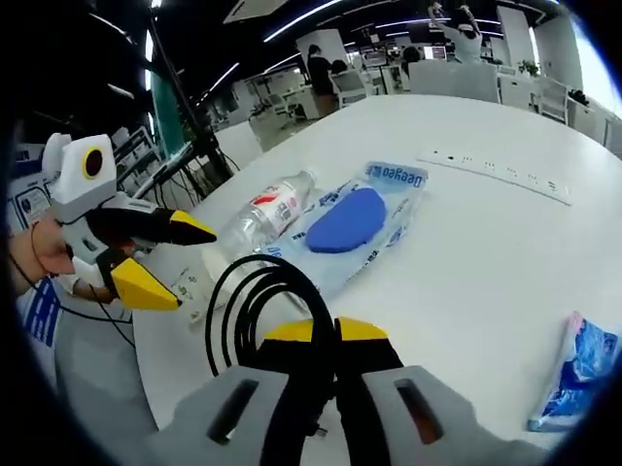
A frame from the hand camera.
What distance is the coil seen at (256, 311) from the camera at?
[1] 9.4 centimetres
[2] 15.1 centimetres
[2]
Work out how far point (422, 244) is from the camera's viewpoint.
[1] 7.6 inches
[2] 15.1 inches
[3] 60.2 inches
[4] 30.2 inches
[1]
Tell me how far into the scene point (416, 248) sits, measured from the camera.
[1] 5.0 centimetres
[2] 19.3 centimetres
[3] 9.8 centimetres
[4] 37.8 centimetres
[2]
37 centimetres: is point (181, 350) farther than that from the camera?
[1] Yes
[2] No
[2]
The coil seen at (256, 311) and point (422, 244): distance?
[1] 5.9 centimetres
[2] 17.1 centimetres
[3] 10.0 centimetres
[2]
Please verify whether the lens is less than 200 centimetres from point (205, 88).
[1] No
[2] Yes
[1]
